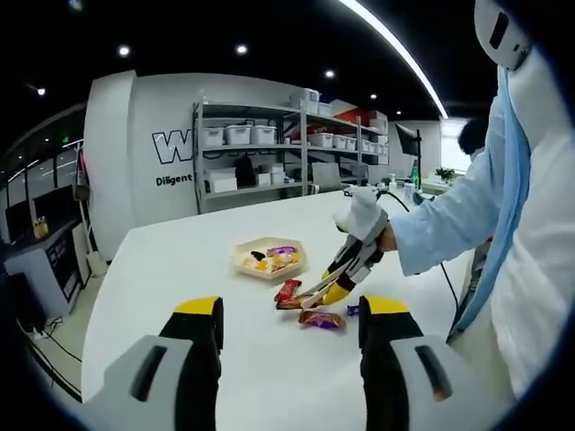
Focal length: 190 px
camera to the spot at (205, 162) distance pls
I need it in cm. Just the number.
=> 253.2
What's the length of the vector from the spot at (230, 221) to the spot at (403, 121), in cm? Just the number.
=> 627.7
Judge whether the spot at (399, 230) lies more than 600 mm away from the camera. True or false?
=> false
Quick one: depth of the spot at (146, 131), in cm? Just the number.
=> 188.2
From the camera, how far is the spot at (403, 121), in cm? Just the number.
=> 477.2
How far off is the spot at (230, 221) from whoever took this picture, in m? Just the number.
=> 0.928
